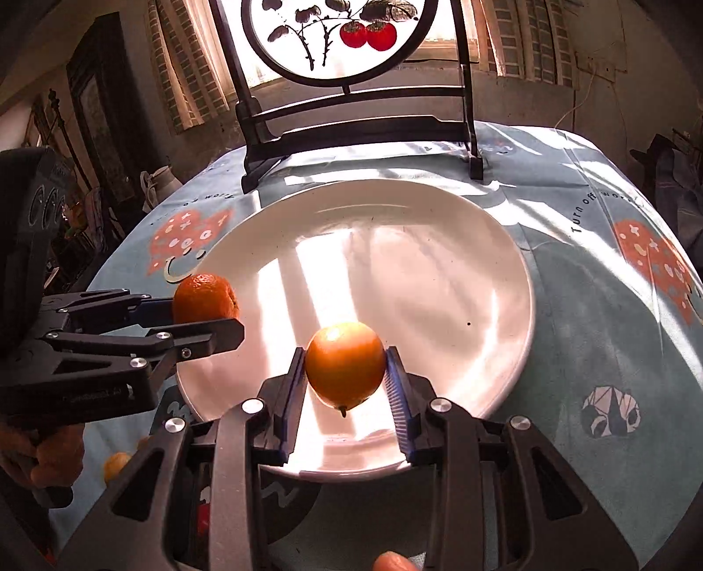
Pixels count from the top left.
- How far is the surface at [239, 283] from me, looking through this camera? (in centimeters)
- Close to 22.5 centimeters.
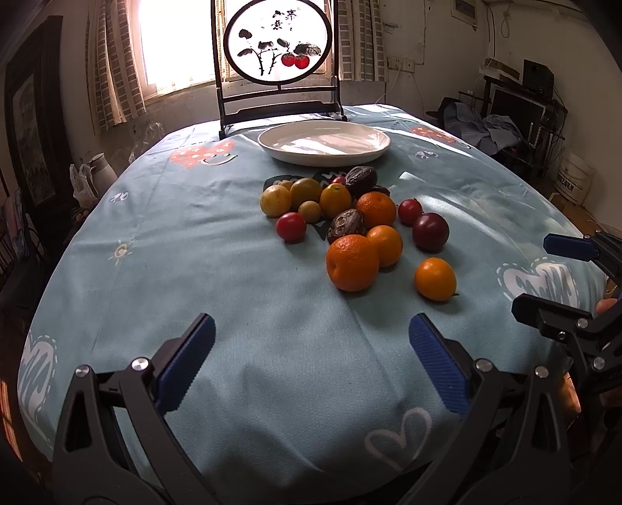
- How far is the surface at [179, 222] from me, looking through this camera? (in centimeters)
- Close to 28.0 centimeters.
